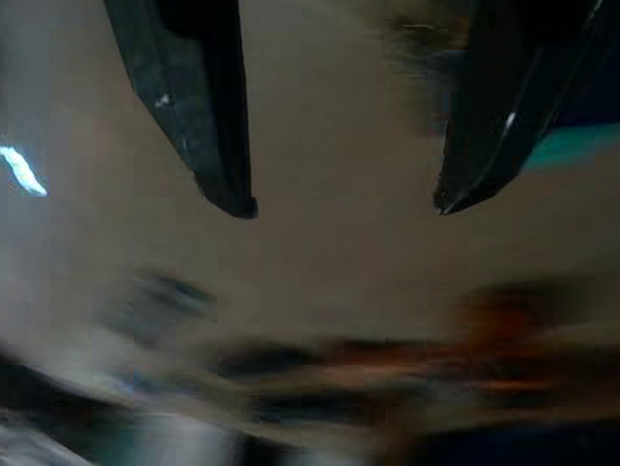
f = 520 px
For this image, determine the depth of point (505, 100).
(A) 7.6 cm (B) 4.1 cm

(A) 7.6 cm

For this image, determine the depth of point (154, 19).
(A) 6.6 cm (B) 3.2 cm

(A) 6.6 cm

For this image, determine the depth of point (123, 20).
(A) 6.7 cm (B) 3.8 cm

(A) 6.7 cm

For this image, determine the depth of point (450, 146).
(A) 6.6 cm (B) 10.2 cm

(B) 10.2 cm

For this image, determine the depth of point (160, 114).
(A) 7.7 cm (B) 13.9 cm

(A) 7.7 cm

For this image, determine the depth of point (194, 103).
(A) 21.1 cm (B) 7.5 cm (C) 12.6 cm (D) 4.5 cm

(B) 7.5 cm

